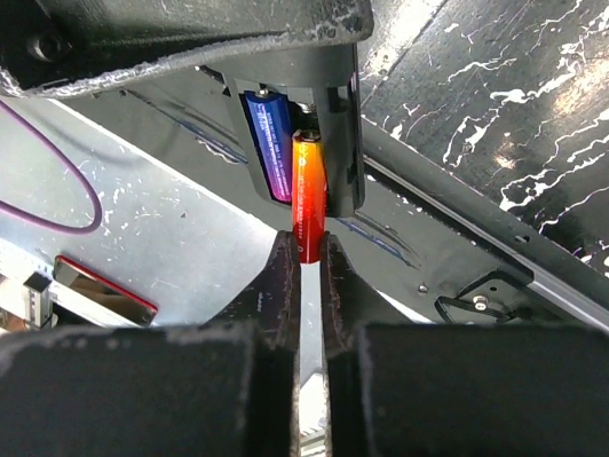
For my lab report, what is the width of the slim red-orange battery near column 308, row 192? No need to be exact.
Approximately 1 cm
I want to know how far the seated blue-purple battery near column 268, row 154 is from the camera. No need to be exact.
Approximately 13 cm
